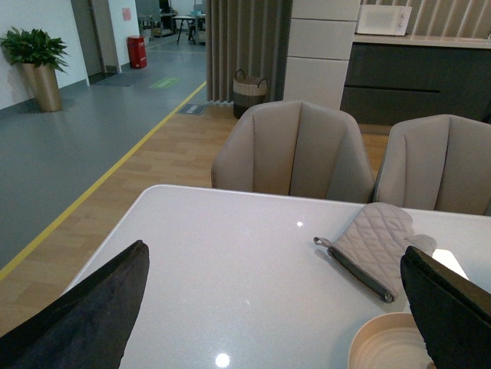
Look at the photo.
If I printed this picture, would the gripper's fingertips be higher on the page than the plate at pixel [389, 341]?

yes

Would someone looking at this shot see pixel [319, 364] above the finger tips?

no

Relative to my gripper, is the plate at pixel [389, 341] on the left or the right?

right

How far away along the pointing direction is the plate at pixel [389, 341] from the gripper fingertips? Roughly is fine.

around 19 centimeters

